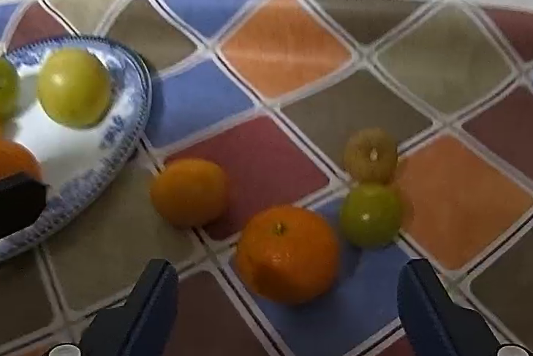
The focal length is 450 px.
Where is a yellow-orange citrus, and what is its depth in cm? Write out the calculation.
Position in the image: (188, 193)
Opposite edges: (189, 157), (189, 229)
Size in pixels = 229 - 157 = 72 px
Actual size ≈ 3.4 cm
Depth = focal length · actual size / size in pixels = 450 · 3.4 / 72 = 21.2 cm
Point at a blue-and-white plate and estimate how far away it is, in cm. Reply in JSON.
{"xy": [129, 118], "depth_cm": 26.0}
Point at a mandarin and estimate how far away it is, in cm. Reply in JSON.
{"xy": [287, 253], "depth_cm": 16.8}
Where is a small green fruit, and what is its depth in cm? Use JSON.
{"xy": [371, 214], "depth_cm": 19.0}
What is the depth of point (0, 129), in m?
0.275
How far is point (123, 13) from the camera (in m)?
0.315
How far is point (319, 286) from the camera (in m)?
0.170
